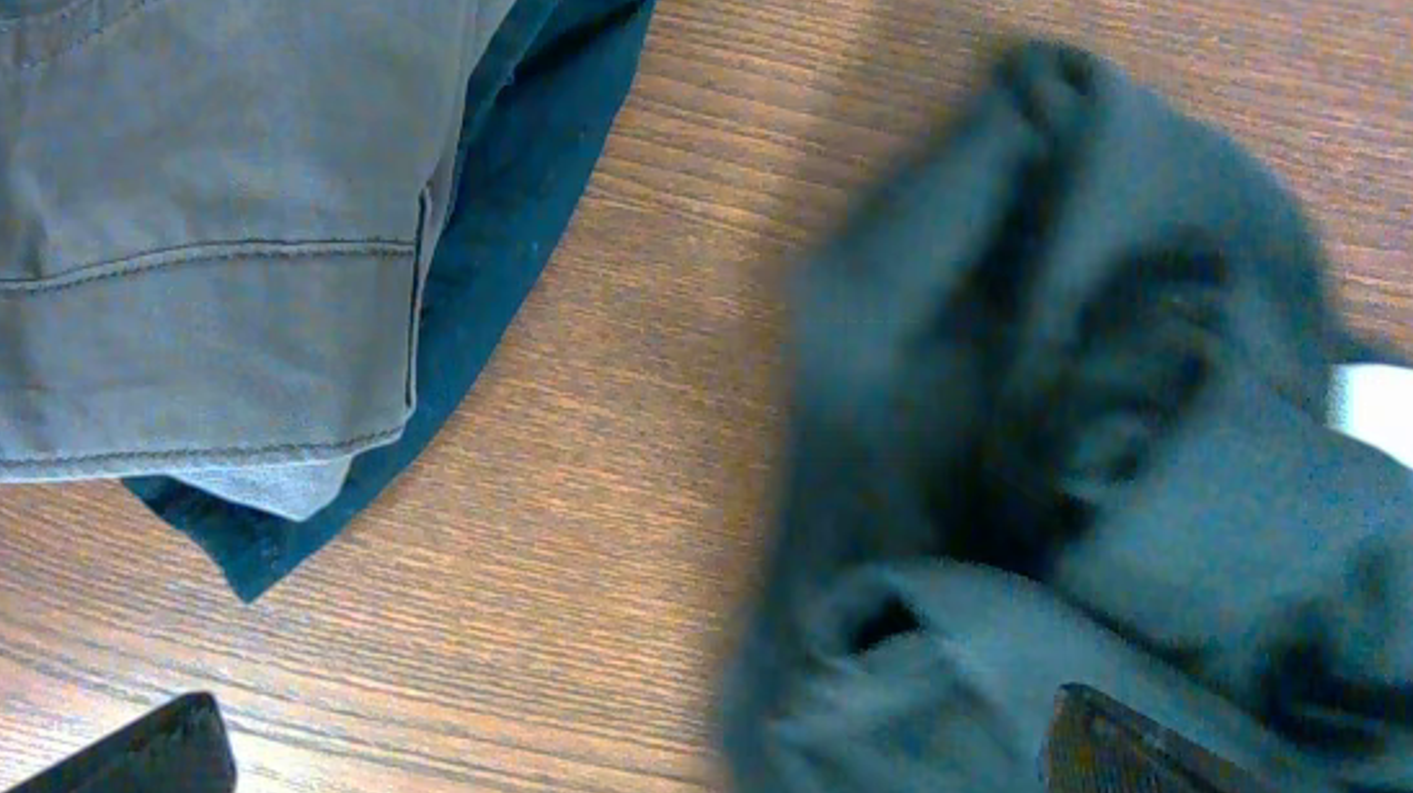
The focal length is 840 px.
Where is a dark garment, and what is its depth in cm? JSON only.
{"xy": [1086, 510], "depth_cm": 20.7}
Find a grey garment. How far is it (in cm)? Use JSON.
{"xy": [133, 151], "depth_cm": 14.6}
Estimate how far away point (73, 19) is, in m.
0.154
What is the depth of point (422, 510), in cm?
23.0
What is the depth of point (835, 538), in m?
0.224
